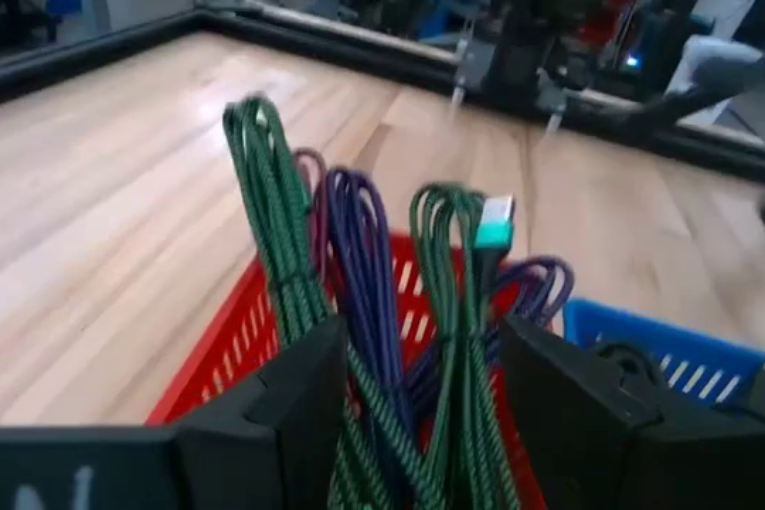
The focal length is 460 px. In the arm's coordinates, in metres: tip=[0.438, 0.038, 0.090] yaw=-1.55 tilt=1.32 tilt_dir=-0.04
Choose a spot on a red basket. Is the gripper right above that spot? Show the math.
Red basket: at (237, 344)
Where the gripper would land: (398, 420)
Gap right in the picture ≈ -0.052 m
Gap up in the picture ≈ 0.033 m
Picture right, in the arm's axes = (cos(yaw), sin(yaw)) = (cos(-1.55), sin(-1.55)) = (0.021, -1.000)
Picture up, in the arm's axes = (-sin(yaw), cos(yaw)) = (1.000, 0.021)
Move = gap right × picture right + gap up × picture up = -0.052 × (0.021, -1.000) + 0.033 × (1.000, 0.021) = (0.032, 0.053) m
Goal = tip + move = (0.438, 0.038) + (0.032, 0.053) = (0.470, 0.091) m
Distance to move = √(0.032² + 0.053²) = 0.062 m
Lined up (within 0.02 m)? 0.062 ≥ 0.02, so no
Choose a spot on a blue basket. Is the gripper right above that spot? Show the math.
Blue basket: at (707, 366)
Where the gripper would land: (398, 420)
Gap right in the picture ≈ 0.129 m
Gap up in the picture ≈ 0.046 m
Picture right, in the arm's axes = (cos(yaw), sin(yaw)) = (cos(-1.55), sin(-1.55)) = (0.021, -1.000)
Picture up, in the arm's axes = (-sin(yaw), cos(yaw)) = (1.000, 0.021)
Move = gap right × picture right + gap up × picture up = 0.129 × (0.021, -1.000) + 0.046 × (1.000, 0.021) = (0.049, -0.128) m
Goal = tip + move = (0.438, 0.038) + (0.049, -0.128) = (0.487, -0.090) m
Distance to move = √(0.049² + (-0.128)²) = 0.137 m
Lined up (within 0.02 m)? 0.137 ≥ 0.02, so no
